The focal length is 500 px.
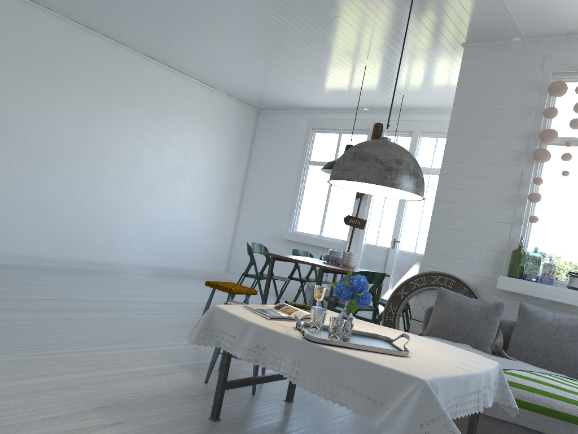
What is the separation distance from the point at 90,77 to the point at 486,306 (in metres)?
6.55

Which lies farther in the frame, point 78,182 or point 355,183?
point 78,182

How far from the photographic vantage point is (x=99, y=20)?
7138mm

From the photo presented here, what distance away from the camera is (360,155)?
2.87 metres

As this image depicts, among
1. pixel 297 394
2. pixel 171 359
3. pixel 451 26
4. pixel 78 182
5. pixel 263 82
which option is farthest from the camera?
pixel 263 82

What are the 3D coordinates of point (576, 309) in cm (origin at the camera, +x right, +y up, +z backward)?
(265, -77, -462)

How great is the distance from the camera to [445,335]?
461 cm

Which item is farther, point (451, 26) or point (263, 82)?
point (263, 82)

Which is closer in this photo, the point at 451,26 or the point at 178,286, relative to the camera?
the point at 451,26

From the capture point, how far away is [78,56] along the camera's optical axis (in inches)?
297

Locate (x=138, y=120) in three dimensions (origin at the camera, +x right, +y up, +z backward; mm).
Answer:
(-2562, 1787, -8491)

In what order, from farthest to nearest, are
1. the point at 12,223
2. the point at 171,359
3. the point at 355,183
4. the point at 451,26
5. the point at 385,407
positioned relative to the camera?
the point at 12,223, the point at 451,26, the point at 171,359, the point at 355,183, the point at 385,407

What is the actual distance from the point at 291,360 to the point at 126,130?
22.2 ft

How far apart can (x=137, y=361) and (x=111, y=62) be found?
567 cm

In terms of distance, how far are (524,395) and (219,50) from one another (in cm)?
606

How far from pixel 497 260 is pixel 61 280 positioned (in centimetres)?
545

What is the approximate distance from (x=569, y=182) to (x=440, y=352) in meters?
2.87

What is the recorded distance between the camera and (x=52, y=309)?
5.08 metres

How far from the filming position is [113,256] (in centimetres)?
850

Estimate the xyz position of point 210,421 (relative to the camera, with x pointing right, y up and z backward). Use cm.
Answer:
(-48, -120, -308)

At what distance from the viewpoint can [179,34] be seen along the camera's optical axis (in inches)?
278

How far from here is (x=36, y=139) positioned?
23.8ft

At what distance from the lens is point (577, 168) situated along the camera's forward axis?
4.83m
